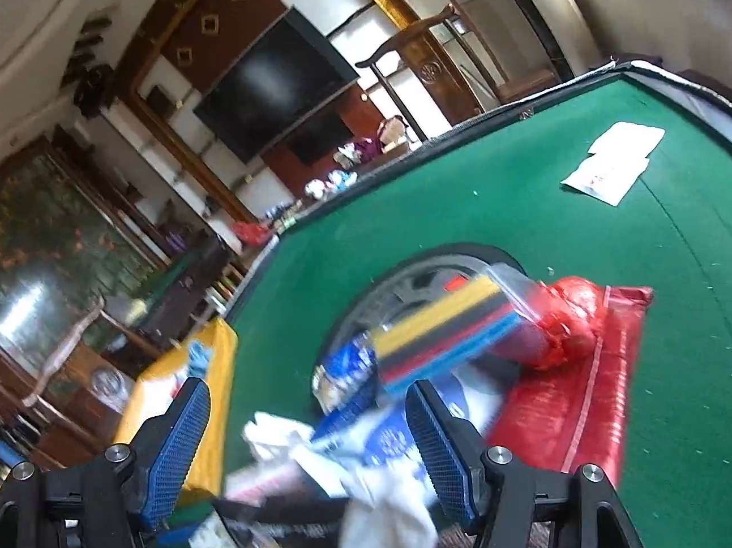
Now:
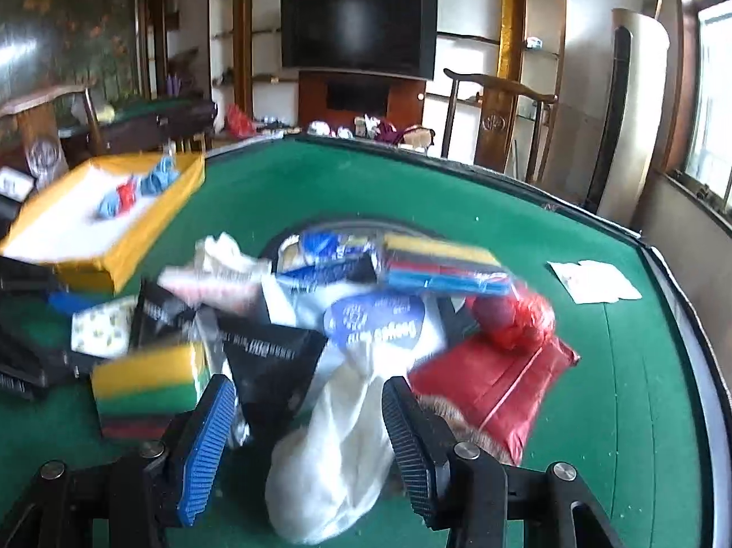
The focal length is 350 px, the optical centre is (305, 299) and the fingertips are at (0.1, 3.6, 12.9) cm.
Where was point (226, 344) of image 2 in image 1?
[291, 535]
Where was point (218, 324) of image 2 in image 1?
[279, 519]
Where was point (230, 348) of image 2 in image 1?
[296, 537]
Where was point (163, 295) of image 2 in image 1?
[233, 507]
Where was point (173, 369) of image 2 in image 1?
out of view
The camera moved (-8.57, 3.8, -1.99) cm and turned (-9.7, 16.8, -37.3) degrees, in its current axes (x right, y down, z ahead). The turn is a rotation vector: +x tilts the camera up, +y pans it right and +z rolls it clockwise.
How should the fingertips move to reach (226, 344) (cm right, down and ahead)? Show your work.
Same point in image 1: (291, 535)
Lens distortion: too large to triangulate
Estimated depth ≈ 18.3 cm
Right of the camera = (x - centre x) * depth / focal length = (226 - 305) * 18.3 / 350 = -4.1 cm
Down from the camera = (y - centre y) * depth / focal length = (344 - 299) * 18.3 / 350 = 2.4 cm
Offset = (right, down, depth) - fingertips = (-4.1, 2.4, 18.3) - (0.1, 3.6, 12.9) = (-4.2, -1.2, 5.4) cm
Would the fingertips close on that exact spot? no
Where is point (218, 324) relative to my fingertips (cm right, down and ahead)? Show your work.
Same point in image 1: (279, 519)
Lens distortion: too large to triangulate
Estimated depth ≈ 18.9 cm
Right of the camera = (x - centre x) * depth / focal length = (218 - 305) * 18.9 / 350 = -4.7 cm
Down from the camera = (y - centre y) * depth / focal length = (324 - 299) * 18.9 / 350 = 1.3 cm
Offset = (right, down, depth) - fingertips = (-4.7, 1.3, 18.9) - (0.1, 3.6, 12.9) = (-4.8, -2.3, 6.0) cm
Would the fingertips close on that exact spot? no
